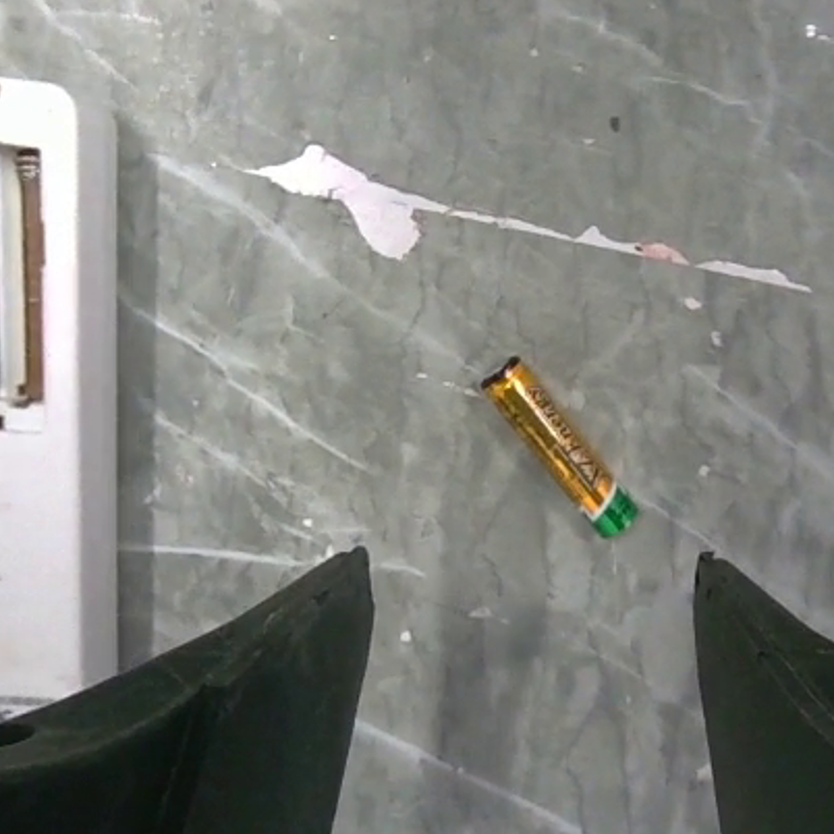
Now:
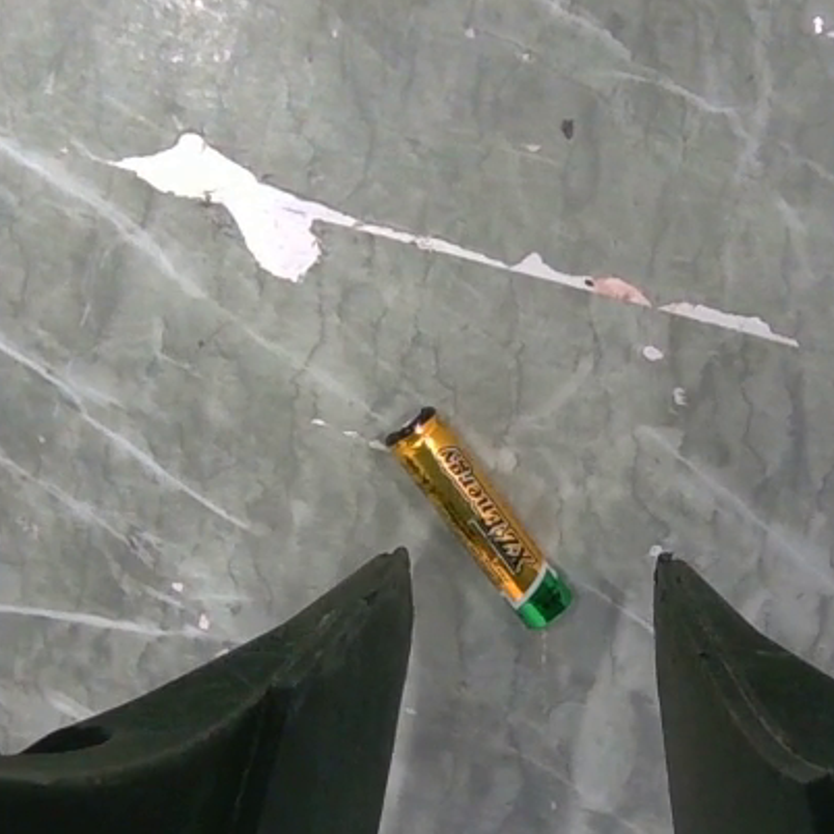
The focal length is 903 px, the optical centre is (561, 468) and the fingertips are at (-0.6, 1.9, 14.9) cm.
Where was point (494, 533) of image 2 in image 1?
[573, 456]
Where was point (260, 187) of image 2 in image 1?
[370, 185]
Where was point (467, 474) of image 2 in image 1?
[550, 408]
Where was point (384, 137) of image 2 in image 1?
[469, 139]
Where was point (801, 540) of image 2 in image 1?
[824, 455]
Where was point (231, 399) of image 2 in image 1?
[349, 360]
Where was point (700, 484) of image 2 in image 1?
[737, 411]
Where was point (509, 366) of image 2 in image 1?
[576, 320]
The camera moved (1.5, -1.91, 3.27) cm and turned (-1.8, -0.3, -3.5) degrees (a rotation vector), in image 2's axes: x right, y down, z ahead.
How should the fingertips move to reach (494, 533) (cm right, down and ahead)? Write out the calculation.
Same point in image 1: (573, 456)
Lens distortion: small
Corrected for the turn = (573, 456) rotated by (1.8, 0.3, 3.5) degrees = (579, 429)
Parallax in y = 429 - 533 = -104 px
Pixels from centre = 429 - 468 = -39 px
Depth = (focal length × move down - pixels from centre × move ahead) / parallax = (903 × (-1.91) - (-39) × 3.27) / (-104) = (-1724.73 - (-127.53)) / (-104) = -1597.2 / (-104) = 15.4 cm
Right of the camera = (x - centre x) × depth / focal length = (494 - 561) × 15.4 / 903 = -1.1 cm
Down from the camera = (y - centre y) × depth / focal length = (533 - 468) × 15.4 / 903 = 1.1 cm
Offset = (right, down, depth) - fingertips = (-1.1, 1.1, 15.4) - (-0.6, 1.9, 14.9) = (-0.5, -0.8, 0.5) cm
Between the fingers? maybe
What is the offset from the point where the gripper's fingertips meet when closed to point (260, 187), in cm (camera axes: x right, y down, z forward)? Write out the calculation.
Same point in image 1: (370, 185)
Lens distortion: small
Corrected for the turn = (370, 185) rotated by (1.8, 0.3, 3.5) degrees = (392, 143)
Parallax in x = 392 - 260 = 132 px
Pixels from centre = 392 - 561 = -169 px
Depth = (focal length × move right - pixels from centre × move ahead) / parallax = (903 × 1.5 - (-169) × 3.27) / 132 = (1354.5 - (-552.63)) / 132 = 1907.13 / 132 = 14.4 cm
Right of the camera = (x - centre x) × depth / focal length = (260 - 561) × 14.4 / 903 = -4.8 cm
Down from the camera = (y - centre y) × depth / focal length = (187 - 468) × 14.4 / 903 = -4.5 cm
Offset = (right, down, depth) - fingertips = (-4.8, -4.5, 14.4) - (-0.6, 1.9, 14.9) = (-4.2, -6.4, -0.5) cm
Between the fingers? no
